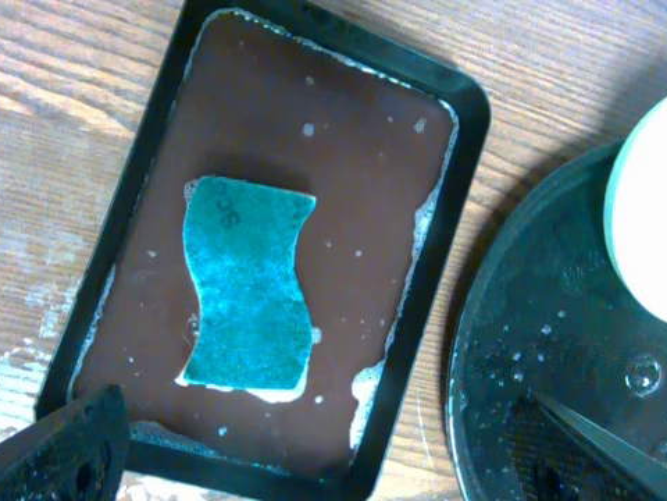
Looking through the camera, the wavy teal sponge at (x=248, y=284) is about 0.251 m away.
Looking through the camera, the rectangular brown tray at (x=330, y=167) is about 0.287 m away.
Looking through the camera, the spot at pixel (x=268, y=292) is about 0.255 m away.
